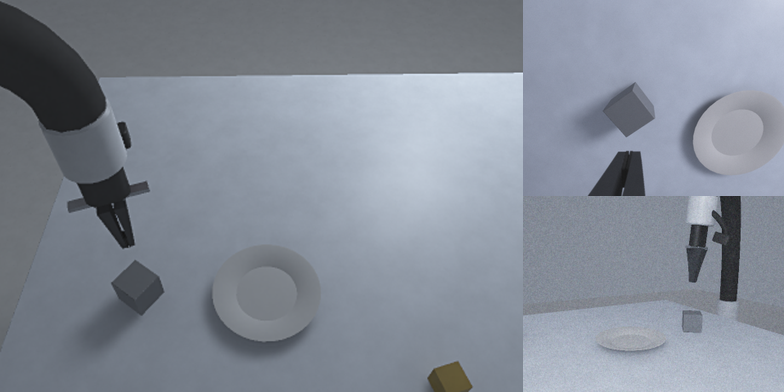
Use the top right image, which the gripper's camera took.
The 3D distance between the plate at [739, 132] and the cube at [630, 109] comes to 0.206 meters.
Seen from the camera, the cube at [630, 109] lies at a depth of 0.200 meters.
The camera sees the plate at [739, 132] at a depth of 0.272 meters.
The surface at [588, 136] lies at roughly 0.266 meters from the camera.
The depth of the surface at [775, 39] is 0.229 meters.
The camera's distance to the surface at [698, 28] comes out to 0.220 meters.
